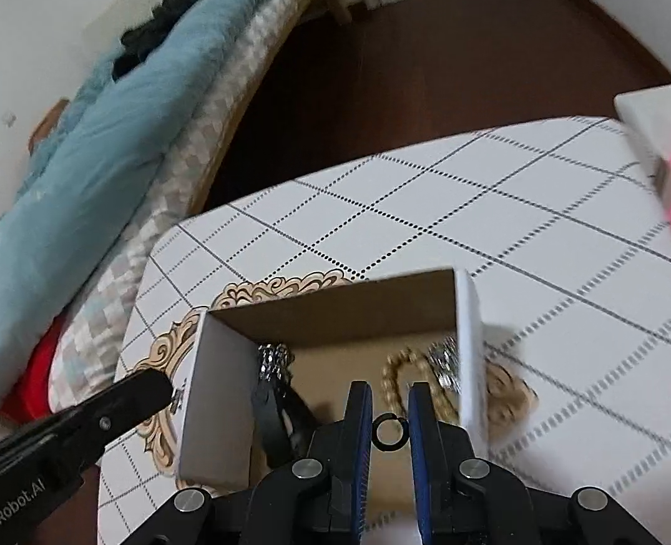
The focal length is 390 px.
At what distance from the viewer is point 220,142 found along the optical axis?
70.9 centimetres

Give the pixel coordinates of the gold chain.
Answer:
(402, 377)

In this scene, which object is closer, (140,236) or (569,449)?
(569,449)

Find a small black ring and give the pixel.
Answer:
(391, 431)

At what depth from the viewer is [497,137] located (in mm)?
312

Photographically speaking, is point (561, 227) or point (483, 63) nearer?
point (561, 227)

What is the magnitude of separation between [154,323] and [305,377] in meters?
0.23

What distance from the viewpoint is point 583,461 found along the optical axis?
0.538 feet

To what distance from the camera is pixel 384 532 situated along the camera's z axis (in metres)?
0.20

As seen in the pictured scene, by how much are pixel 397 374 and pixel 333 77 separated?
1.51 m

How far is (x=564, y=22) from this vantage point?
1058mm

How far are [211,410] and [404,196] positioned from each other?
9.08 inches

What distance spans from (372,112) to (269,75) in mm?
893

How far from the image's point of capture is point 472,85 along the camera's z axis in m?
1.06

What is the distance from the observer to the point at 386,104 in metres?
1.19

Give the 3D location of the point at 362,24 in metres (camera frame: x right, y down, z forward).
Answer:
(0.093, -1.298, 1.707)

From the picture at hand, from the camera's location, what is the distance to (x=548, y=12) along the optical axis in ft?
3.71

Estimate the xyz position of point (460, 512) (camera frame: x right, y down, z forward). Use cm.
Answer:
(2.4, 4.9, 6.5)

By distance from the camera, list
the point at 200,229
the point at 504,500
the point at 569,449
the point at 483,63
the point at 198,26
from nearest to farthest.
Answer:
the point at 504,500 → the point at 569,449 → the point at 200,229 → the point at 198,26 → the point at 483,63
